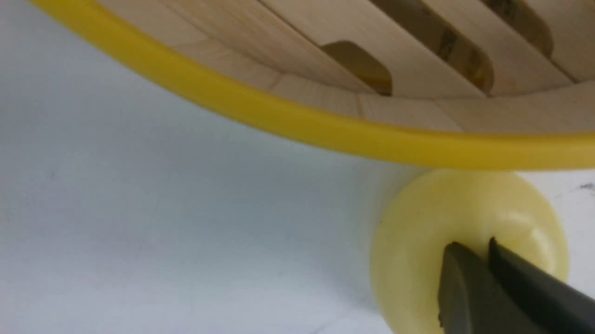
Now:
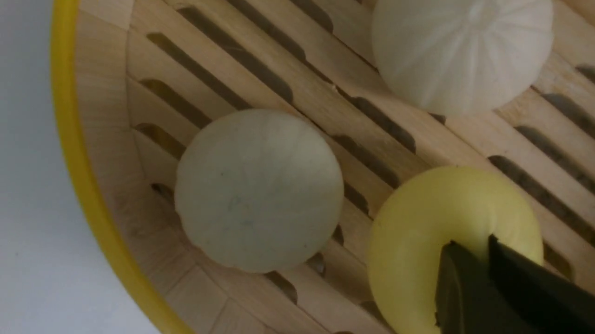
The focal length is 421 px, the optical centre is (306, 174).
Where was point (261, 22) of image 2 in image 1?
out of view
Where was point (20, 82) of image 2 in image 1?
out of view
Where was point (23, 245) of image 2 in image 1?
out of view
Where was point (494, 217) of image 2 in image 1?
moved
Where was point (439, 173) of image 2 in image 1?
moved
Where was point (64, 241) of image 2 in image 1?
out of view
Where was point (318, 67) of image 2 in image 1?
out of view
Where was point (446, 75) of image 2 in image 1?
out of view
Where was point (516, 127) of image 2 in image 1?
out of view
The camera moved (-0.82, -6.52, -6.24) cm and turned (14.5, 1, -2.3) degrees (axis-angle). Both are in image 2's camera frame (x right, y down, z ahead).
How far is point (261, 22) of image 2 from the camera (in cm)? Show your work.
In image 1: out of view, so can't triangulate
Depth by eye ≈ 14.9 cm
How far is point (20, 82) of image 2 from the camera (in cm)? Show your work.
In image 1: out of view, so can't triangulate
Depth by eye ≈ 17.6 cm
